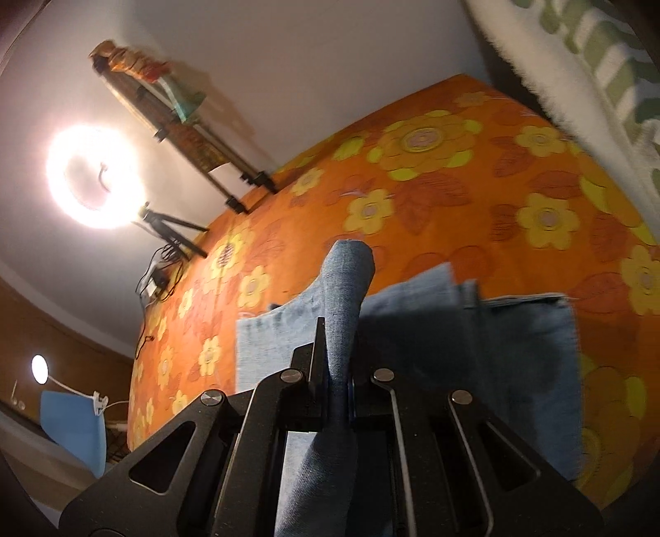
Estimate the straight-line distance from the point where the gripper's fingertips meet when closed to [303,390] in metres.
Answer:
0.053

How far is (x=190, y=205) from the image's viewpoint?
0.585m

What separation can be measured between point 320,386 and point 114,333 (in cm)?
189.9

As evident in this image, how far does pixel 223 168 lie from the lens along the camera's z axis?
0.520m

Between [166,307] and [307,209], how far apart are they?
1.621 ft

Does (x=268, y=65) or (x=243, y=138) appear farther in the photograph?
(x=243, y=138)

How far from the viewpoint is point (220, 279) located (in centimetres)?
44.7

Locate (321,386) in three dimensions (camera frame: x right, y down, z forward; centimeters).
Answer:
(-0.3, 4.2, 8.0)

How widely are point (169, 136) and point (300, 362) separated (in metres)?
0.473

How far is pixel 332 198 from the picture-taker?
365 mm

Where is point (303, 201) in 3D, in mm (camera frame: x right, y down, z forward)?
(-43, -100, 406)

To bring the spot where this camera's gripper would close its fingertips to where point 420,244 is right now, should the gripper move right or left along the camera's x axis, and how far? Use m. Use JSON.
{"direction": "right", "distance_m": 0.088}

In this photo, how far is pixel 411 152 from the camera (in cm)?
32.0

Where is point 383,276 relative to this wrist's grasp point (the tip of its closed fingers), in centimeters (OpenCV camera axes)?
(5.2, -2.3, 12.0)

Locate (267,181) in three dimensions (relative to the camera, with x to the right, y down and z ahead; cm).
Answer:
(-11.9, -15.5, 46.2)

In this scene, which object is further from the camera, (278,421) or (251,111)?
(251,111)

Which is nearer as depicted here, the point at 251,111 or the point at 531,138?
the point at 531,138

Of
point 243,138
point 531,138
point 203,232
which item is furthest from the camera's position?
point 203,232

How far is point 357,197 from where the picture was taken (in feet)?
1.096

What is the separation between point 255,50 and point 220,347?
1.681 feet

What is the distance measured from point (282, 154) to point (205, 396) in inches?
21.02

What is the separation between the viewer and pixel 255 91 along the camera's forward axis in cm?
39.6

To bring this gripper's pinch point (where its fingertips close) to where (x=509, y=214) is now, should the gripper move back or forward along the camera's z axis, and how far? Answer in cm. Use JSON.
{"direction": "forward", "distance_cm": 6.9}

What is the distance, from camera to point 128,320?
1.062 m

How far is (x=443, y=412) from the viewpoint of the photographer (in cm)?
6.3

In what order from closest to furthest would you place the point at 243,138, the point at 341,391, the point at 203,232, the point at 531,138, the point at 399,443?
the point at 399,443 → the point at 341,391 → the point at 531,138 → the point at 243,138 → the point at 203,232

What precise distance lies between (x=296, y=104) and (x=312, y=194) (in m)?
0.204
